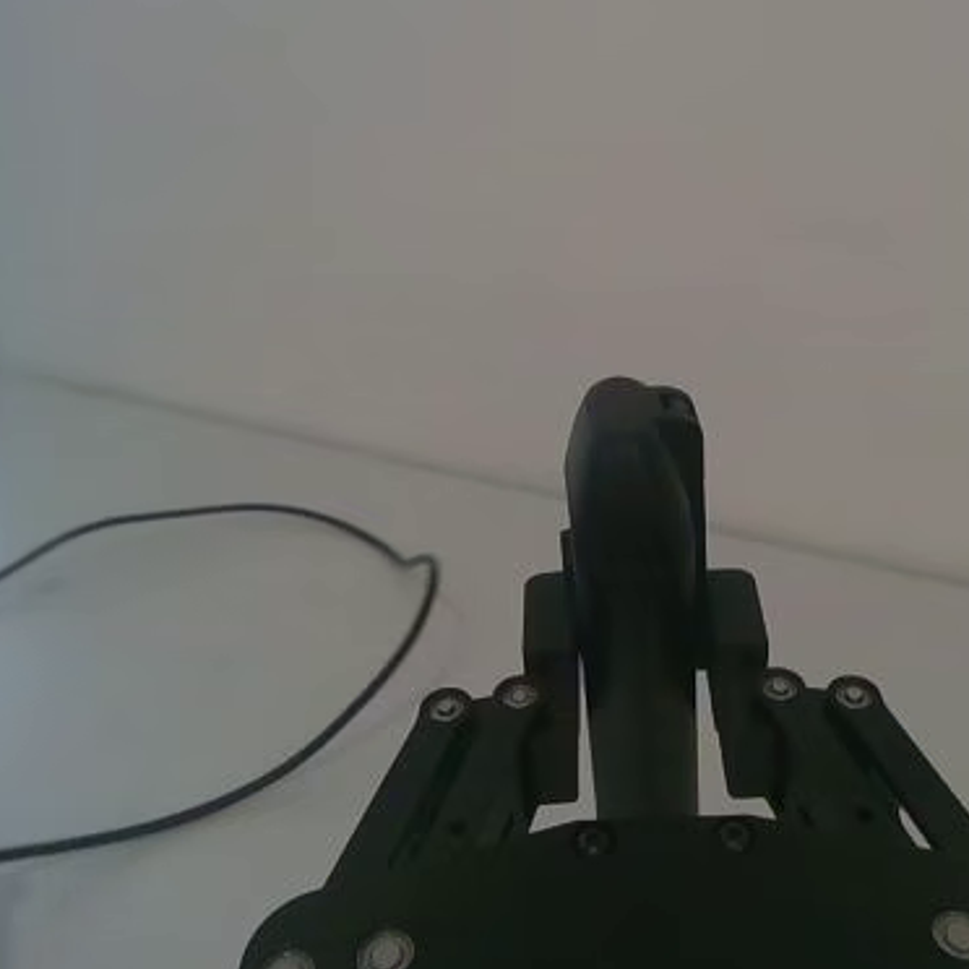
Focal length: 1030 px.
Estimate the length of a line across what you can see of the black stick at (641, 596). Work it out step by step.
True span: about 2.1 cm
Endpoints: (575, 599), (707, 595)
Span in pixels = sqrt((707 - 575)^2 + (599 - 595)^2) = 132 px
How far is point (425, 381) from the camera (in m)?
0.69
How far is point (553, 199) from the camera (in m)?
0.57
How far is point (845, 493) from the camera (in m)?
0.56
